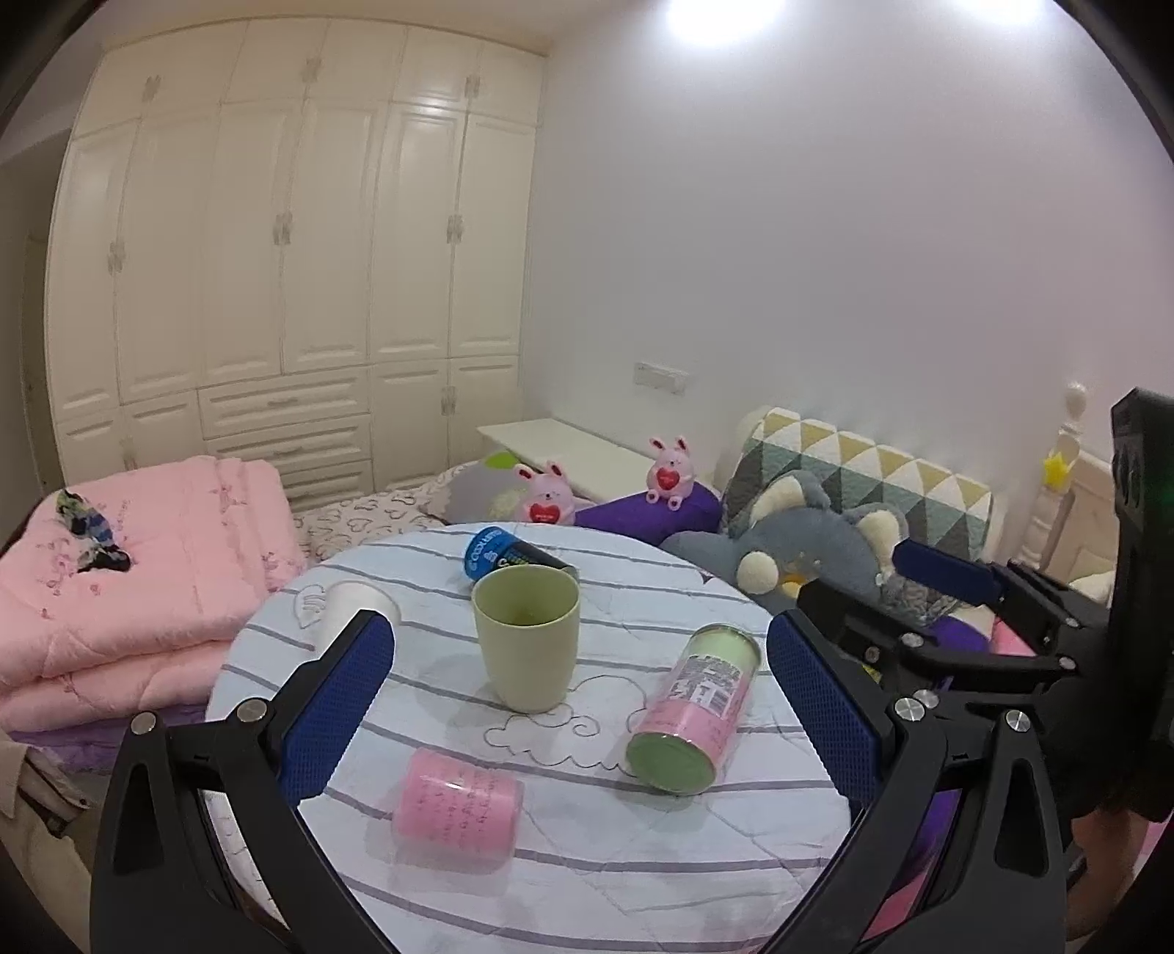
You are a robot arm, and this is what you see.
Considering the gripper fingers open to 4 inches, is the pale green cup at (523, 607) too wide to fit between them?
no
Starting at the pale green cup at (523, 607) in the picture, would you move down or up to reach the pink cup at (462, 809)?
down
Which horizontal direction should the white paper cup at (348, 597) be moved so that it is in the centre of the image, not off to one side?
right
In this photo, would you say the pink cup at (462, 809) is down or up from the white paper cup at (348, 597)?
down
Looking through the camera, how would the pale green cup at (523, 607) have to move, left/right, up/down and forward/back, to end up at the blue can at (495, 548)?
1.6 inches left, 1.3 inches up and 3.9 inches forward
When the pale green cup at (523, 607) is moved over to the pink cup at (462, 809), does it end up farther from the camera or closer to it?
closer
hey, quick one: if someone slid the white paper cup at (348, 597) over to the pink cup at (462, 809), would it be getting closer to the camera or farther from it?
closer
